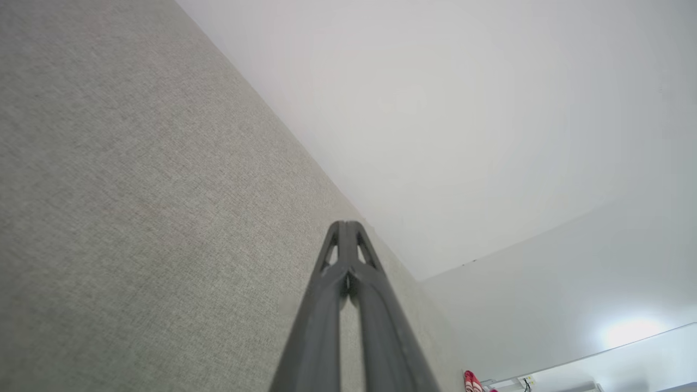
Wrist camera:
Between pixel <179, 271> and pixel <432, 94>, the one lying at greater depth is pixel <432, 94>.
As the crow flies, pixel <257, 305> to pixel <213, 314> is 35 mm.
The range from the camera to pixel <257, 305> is 200 mm.
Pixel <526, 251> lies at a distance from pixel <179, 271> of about 873 mm.
